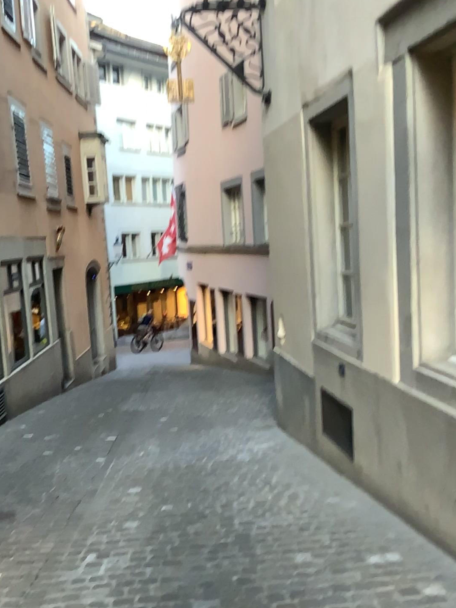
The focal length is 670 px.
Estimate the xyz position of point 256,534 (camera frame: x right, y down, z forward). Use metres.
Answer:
(0.16, 1.36, 3.96)

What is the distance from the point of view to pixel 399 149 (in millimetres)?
3751

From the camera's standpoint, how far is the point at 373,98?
4012 millimetres

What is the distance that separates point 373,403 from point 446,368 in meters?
0.94

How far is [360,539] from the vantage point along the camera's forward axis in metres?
3.73

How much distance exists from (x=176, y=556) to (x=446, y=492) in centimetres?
148

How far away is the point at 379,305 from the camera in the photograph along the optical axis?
4.13 metres

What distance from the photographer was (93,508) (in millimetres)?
4740

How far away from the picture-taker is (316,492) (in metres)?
4.68

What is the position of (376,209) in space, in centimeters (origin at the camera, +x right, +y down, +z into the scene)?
(88, -56, 404)

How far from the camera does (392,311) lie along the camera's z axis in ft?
12.9

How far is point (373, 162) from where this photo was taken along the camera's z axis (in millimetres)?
4081

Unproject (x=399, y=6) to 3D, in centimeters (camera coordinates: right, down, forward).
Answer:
(88, -153, 355)

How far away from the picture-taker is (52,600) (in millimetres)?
3196
